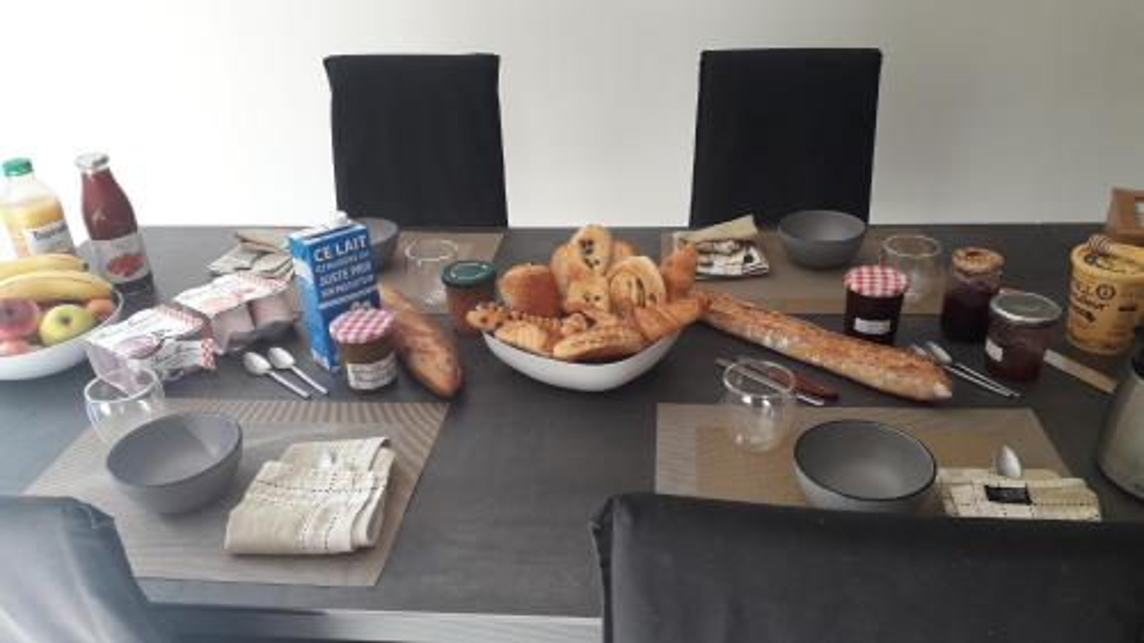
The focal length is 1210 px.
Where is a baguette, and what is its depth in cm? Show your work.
Position in the image: (831, 351)
Edge pixels: (708, 307), (952, 392)
Size in the image = sqrt((952 - 708)**2 + (392 - 307)**2) = 258 px
Actual size ~ 35.5 cm
Distance from the camera = focal length * actual size / size in the image = 1210 * 35.5 / 258 = 166.5 cm
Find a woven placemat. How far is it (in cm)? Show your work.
Position in the image: (261, 445)
Edge pixels: (28, 490), (426, 458)
Size in the image = sqrt((426 - 28)**2 + (490 - 458)**2) = 399 px
Actual size ~ 49.2 cm
Distance from the camera = focal length * actual size / size in the image = 1210 * 49.2 / 399 = 149.2 cm
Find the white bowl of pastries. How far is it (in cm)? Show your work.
Position in the image: (591, 312)
Edge pixels: (486, 335), (701, 298)
Size in the image = sqrt((701 - 486)**2 + (335 - 298)**2) = 218 px
Actual size ~ 29.9 cm
Distance from the camera = focal length * actual size / size in the image = 1210 * 29.9 / 218 = 166.0 cm
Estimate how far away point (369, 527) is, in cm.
138.5
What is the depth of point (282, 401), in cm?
165.7
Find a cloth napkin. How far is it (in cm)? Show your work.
Position in the image: (314, 499)
Edge pixels: (225, 543), (392, 465)
Size in the image = sqrt((392 - 225)**2 + (543 - 465)**2) = 184 px
Actual size ~ 21.6 cm
Distance from the camera = focal length * actual size / size in the image = 1210 * 21.6 / 184 = 142.0 cm
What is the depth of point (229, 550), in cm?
137.1
